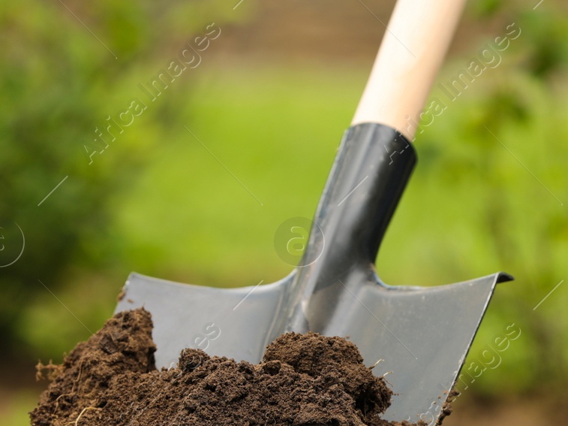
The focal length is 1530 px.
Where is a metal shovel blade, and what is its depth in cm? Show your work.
Location: (335, 292)
Edge pixels: (119, 303), (509, 278)
Apparent size = √((509 - 119)² + (303 - 278)²) = 391 px
Physical size ≈ 23.1 cm
Distance = focal length × physical size / apparent size = 1530 × 23.1 / 391 = 90.4 cm
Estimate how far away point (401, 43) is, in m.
0.897
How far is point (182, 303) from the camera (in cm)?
95.9
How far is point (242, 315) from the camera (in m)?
0.935
